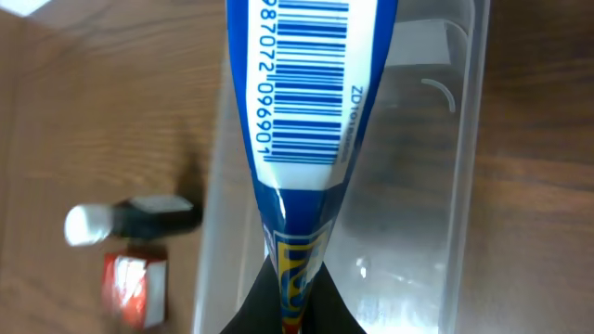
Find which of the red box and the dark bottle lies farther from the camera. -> The red box
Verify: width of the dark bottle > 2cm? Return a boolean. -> True
